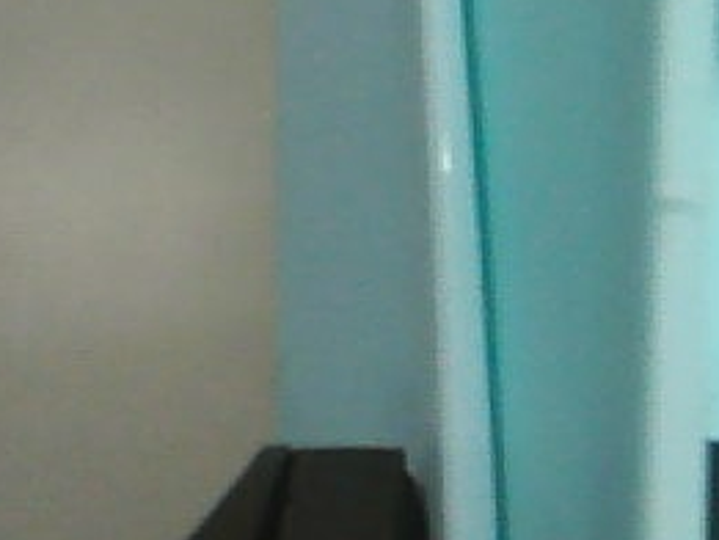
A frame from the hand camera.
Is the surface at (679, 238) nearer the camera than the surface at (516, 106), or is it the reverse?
The surface at (679, 238)
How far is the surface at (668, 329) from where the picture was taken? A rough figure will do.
83mm
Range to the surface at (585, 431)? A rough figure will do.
92mm
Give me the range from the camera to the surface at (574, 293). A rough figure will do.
95mm
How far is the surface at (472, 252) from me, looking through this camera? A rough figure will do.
111mm
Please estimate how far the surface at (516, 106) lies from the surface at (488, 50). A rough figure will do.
7mm
